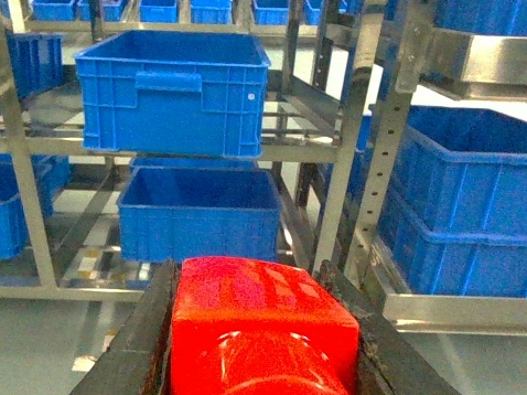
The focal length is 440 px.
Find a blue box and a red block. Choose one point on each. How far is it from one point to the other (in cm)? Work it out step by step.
Blue box: at (178, 93), depth ~ 72.3 cm
Red block: at (266, 342), depth ~ 7.0 cm
Gap in the image plane ~ 17.1 cm
Depth gap = 72.3 - 7.0 = 65.3 cm
Distance = sqrt(gap in the image plane**2 + depth gap**2) = sqrt(17.1**2 + 65.3**2) = 67.5 cm
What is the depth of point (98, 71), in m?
0.719
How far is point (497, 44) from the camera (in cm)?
67.0
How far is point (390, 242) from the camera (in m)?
1.109
